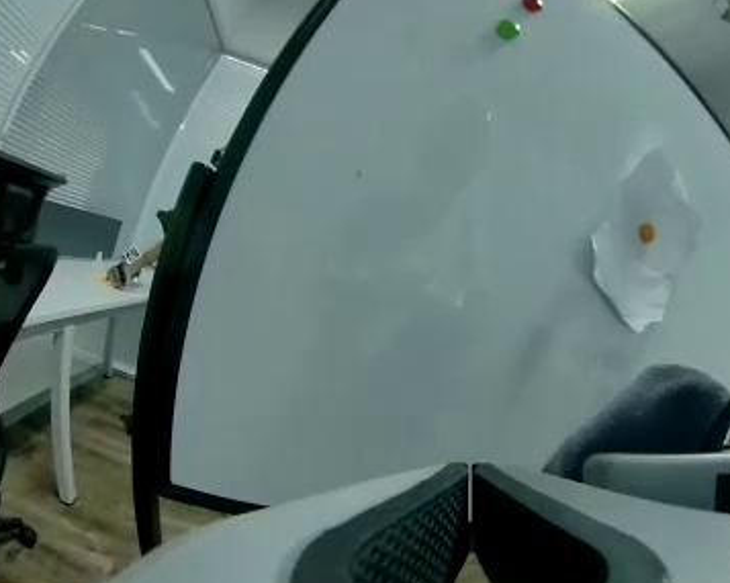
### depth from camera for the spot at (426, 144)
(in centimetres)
Estimated at 30.7 centimetres.

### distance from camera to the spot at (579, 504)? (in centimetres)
The depth is 5.7 centimetres.

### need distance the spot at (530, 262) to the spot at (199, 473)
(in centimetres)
About 43.1 centimetres.

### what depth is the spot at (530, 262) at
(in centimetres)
Estimated at 31.9 centimetres.

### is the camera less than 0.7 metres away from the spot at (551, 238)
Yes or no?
Yes

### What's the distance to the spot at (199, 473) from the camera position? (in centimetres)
Somewhere near 29.4 centimetres.

